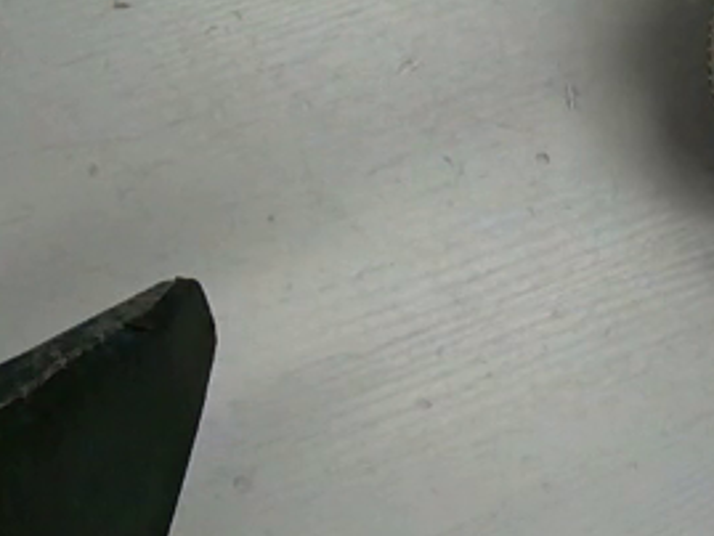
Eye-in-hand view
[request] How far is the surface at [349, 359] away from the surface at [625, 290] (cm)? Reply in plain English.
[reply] Roughly 8.6 cm in a straight line.
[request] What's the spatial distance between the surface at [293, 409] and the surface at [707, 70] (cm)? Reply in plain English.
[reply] Straight line: 14.8 cm.
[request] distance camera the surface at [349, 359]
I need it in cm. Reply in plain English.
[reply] 29.8 cm.
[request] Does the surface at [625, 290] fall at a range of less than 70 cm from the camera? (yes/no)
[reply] yes
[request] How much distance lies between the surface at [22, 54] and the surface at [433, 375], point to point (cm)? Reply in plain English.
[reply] Somewhere around 13.9 cm.
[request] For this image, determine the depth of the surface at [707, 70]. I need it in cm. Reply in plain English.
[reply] Depth: 27.5 cm.
